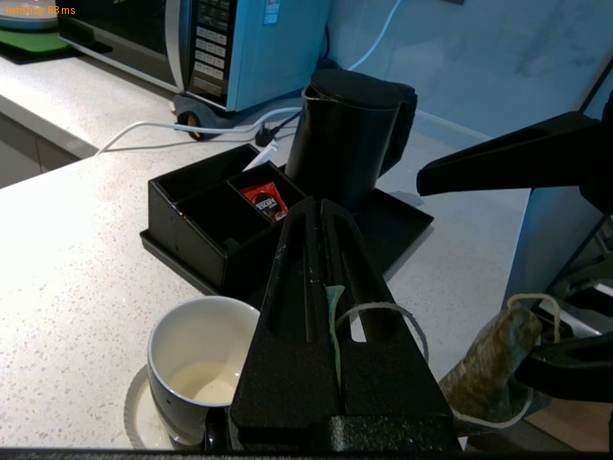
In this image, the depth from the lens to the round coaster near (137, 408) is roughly 329 mm.
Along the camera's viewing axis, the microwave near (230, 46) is 697 mm out.
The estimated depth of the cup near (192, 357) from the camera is 333 mm.
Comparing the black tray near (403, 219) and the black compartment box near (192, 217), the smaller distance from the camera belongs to the black compartment box.
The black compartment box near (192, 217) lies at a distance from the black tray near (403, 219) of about 338 mm.
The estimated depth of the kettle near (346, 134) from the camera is 500 mm.
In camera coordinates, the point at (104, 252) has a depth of 463 mm.
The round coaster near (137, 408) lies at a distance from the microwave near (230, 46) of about 587 mm.
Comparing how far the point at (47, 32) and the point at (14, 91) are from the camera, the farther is the point at (47, 32).
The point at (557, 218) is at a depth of 919 mm.
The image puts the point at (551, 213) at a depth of 920 mm.
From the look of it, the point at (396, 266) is 567 mm from the camera.
